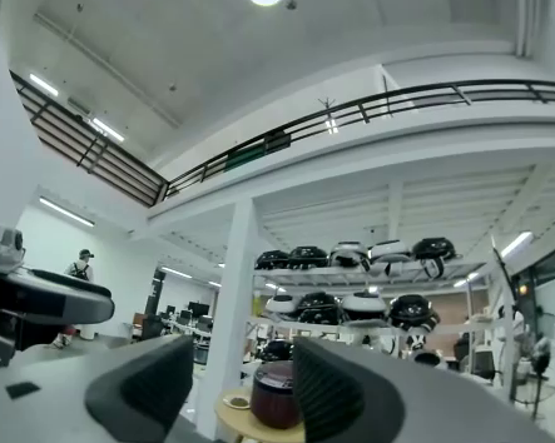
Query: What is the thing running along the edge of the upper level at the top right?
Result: It is a dark metal railing.
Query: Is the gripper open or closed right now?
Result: The gripper is open, with a gap between its two fingers.
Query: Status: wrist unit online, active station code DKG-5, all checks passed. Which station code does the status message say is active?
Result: The active station code is DKG-5.
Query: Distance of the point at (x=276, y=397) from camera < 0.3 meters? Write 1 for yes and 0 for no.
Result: 0
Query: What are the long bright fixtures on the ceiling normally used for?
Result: They are normally used to light up the room.
